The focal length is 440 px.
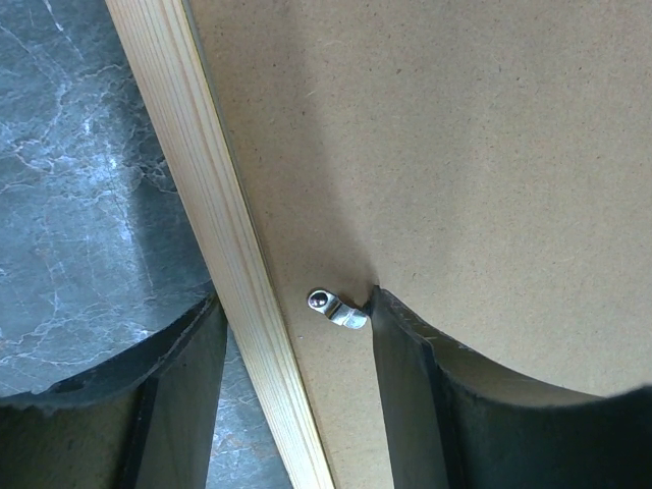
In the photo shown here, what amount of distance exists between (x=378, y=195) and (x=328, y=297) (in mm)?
39

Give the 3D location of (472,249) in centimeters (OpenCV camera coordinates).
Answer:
(5.1, 0.2, 15.7)

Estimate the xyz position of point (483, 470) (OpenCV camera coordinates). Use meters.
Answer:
(0.022, 0.031, 0.061)

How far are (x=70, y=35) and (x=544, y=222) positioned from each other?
15.6 centimetres

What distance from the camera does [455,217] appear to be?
150mm

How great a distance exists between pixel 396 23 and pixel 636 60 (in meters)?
0.077

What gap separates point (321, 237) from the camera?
0.144 m

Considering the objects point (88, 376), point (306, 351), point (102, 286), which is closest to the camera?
point (88, 376)

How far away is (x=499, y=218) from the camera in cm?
15.3

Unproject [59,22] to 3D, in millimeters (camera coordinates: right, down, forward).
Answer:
(-66, -55, 105)

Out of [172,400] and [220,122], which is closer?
[172,400]

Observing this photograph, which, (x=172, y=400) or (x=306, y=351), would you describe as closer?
(x=172, y=400)

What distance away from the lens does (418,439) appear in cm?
9.2

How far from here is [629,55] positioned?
0.136 meters

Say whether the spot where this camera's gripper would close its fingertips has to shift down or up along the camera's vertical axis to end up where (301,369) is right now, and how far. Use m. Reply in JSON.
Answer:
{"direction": "down", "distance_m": 0.028}

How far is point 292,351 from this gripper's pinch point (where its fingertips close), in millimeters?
21

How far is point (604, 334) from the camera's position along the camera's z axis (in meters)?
0.189

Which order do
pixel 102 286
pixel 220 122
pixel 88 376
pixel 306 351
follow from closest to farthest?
pixel 88 376 → pixel 220 122 → pixel 102 286 → pixel 306 351

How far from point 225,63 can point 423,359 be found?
0.290 ft

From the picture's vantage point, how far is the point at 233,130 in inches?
4.86

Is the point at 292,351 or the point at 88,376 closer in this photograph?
the point at 88,376

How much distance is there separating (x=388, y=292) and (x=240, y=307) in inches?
1.87

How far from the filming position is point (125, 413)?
6.3 cm

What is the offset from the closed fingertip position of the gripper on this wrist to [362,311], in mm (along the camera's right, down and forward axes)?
(22, 5, 9)

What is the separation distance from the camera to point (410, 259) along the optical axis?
0.154 metres

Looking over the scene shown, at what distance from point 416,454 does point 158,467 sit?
5.2 cm

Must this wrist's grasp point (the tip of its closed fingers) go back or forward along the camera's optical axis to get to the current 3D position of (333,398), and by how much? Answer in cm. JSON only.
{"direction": "forward", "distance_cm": 2.7}
